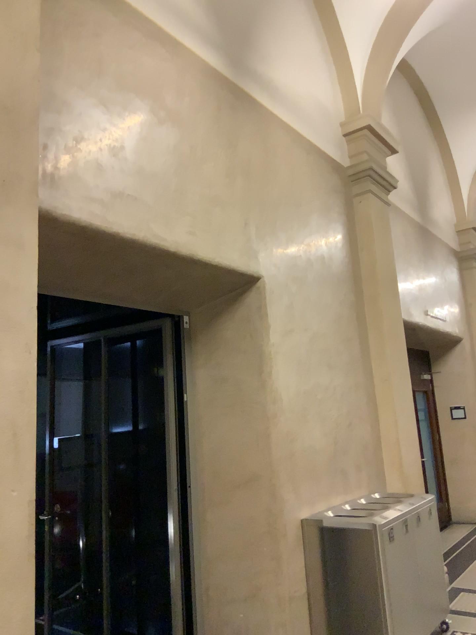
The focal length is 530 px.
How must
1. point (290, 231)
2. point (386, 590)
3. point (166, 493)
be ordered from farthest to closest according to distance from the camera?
point (290, 231), point (166, 493), point (386, 590)

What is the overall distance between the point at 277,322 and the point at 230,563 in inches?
67.3

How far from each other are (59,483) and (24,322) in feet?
9.43

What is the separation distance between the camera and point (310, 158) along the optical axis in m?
4.92

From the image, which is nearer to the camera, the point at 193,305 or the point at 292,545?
the point at 292,545

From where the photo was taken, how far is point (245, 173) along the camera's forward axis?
394 cm

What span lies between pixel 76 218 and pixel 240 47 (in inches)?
96.2

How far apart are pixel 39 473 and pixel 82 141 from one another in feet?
9.72

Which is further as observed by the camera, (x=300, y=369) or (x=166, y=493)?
(x=300, y=369)

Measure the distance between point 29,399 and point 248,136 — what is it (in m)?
2.80

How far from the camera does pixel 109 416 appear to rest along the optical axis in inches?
166

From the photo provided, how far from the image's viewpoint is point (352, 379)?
4836 mm

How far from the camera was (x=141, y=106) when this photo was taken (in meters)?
3.12

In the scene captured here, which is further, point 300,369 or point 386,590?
point 300,369

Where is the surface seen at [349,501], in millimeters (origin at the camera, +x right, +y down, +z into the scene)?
(916, 1547, 4270)

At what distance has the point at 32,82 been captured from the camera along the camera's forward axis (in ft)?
7.52

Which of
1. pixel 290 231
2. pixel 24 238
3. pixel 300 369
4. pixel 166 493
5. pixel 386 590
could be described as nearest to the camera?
pixel 24 238

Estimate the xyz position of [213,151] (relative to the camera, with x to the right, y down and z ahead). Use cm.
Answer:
(-17, -111, 366)

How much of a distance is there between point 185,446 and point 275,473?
0.69m

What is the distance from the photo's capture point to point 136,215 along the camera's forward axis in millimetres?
2932

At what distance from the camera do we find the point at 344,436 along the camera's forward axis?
452cm

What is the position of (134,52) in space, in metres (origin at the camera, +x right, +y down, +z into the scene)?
(-0.62, -1.54, 3.13)

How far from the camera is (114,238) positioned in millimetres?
2809
